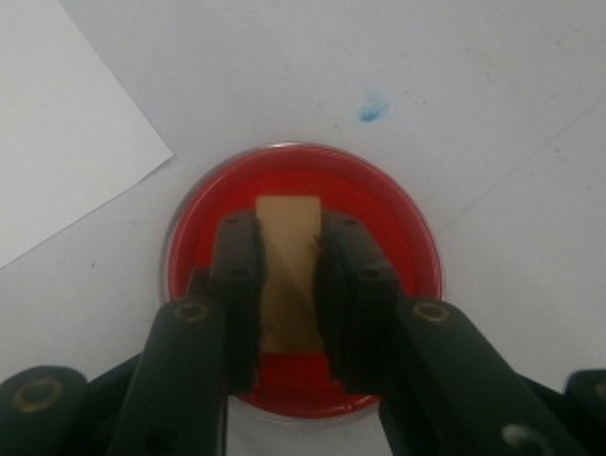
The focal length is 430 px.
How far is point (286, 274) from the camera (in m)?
0.097
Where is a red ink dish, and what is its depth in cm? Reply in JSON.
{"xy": [384, 210], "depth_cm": 12.4}
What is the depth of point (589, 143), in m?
0.153
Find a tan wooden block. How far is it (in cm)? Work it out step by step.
Position in the image: (288, 273)
Endpoints: (288, 196), (290, 352)
Apparent size = √((290 - 288)² + (352 - 196)²) = 156 px
Real size ≈ 3.6 cm
Distance = focal length × real size / apparent size = 430 × 3.6 / 156 = 9.9 cm
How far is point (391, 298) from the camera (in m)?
0.076
